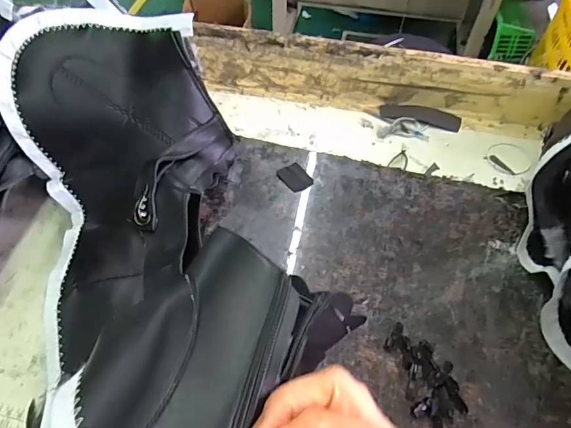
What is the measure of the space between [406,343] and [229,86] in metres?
0.42

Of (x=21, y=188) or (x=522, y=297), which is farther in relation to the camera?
(x=21, y=188)

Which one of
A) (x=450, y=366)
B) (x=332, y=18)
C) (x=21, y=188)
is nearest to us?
(x=450, y=366)

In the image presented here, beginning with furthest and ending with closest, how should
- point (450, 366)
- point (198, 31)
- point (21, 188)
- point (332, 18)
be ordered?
point (332, 18)
point (198, 31)
point (21, 188)
point (450, 366)

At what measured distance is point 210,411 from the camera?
19.6cm

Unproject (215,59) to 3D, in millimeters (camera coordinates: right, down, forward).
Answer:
(-98, -217, 594)

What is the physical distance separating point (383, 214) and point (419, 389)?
17.7cm

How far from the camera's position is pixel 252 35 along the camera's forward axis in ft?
1.83

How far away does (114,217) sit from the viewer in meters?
0.41

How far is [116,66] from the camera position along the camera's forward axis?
0.43 metres

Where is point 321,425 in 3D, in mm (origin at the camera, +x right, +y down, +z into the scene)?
(15, 89, 179)

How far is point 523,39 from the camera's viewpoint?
1.47 metres

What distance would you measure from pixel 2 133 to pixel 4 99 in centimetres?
3.2

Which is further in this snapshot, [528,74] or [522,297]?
[528,74]

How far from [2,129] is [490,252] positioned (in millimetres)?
494

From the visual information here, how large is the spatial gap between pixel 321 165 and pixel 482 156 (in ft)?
0.69

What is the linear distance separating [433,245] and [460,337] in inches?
3.74

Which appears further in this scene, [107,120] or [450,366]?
[107,120]

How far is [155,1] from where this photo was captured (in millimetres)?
2304

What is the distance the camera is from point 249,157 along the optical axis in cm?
50.0

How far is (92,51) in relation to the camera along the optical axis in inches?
17.03

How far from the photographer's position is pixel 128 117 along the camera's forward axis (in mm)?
438

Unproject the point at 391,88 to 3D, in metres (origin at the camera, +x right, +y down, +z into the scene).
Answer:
(0.142, -0.168, 0.569)
